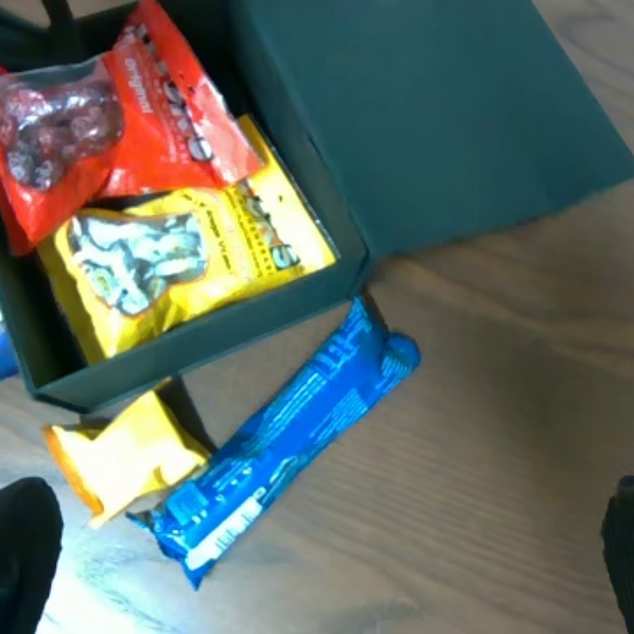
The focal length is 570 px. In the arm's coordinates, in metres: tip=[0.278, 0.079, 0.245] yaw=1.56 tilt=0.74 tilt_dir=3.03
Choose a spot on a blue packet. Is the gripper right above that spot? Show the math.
Blue packet: at (367, 360)
Going straight down, the gripper lands at: (287, 502)
Offset right in the image ≈ 0.041 m
Offset up in the image ≈ 0.076 m
Image right, in the arm's axes = (cos(yaw), sin(yaw)) = (cos(1.56), sin(1.56)) = (0.011, 1.000)
Image up, in the arm's axes = (-sin(yaw), cos(yaw)) = (-1.000, 0.011)
Move = offset right · image right + offset up · image up = 0.041 · (0.011, 1.000) + 0.076 · (-1.000, 0.011) = (-0.076, 0.042) m
Target = tip + move = (0.278, 0.079) + (-0.076, 0.042) = (0.202, 0.121) m
Distance to move = √((-0.076)² + 0.042²) = 0.087 m
Lined up (within 0.02 m)? 0.087 ≥ 0.02, so no
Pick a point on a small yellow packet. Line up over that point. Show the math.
Small yellow packet: at (127, 460)
Going straight down, the gripper lands at: (287, 502)
Offset right in the image ≈ -0.087 m
Offset up in the image ≈ 0.022 m
Image right, in the arm's axes = (cos(yaw), sin(yaw)) = (cos(1.56), sin(1.56)) = (0.011, 1.000)
Image up, in the arm's axes = (-sin(yaw), cos(yaw)) = (-1.000, 0.011)
Move = offset right · image right + offset up · image up = -0.087 · (0.011, 1.000) + 0.022 · (-1.000, 0.011) = (-0.023, -0.087) m
Target = tip + move = (0.278, 0.079) + (-0.023, -0.087) = (0.255, -0.008) m
Distance to move = √((-0.023)² + (-0.087)²) = 0.090 m
Lined up already (within 0.02 m)? 0.090 ≥ 0.02, so no
